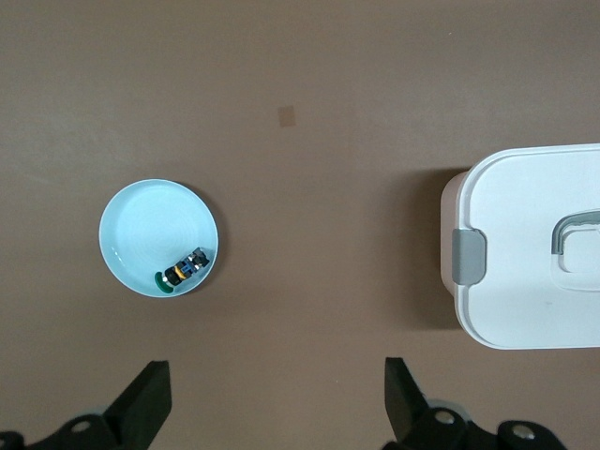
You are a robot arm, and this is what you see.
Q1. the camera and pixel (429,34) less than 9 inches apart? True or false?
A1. false

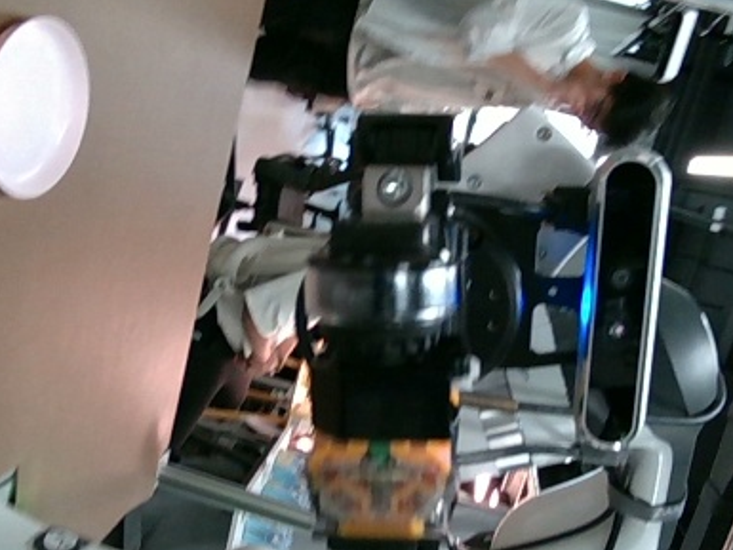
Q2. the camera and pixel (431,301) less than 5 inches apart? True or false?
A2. false

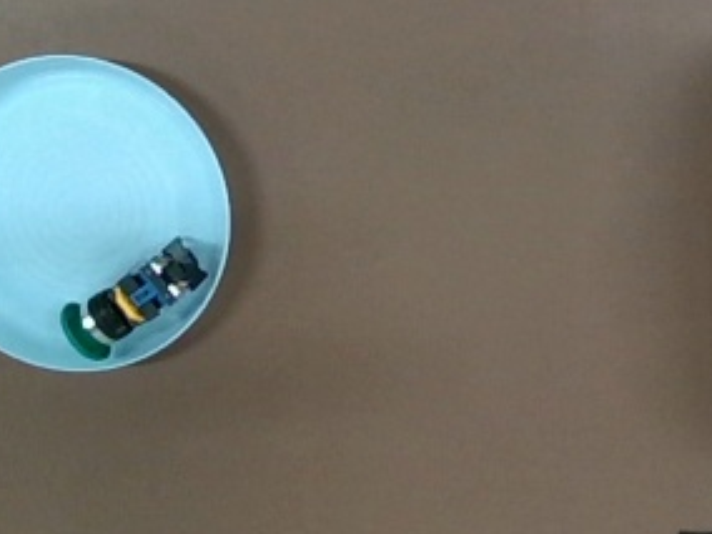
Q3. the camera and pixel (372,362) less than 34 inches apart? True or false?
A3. true

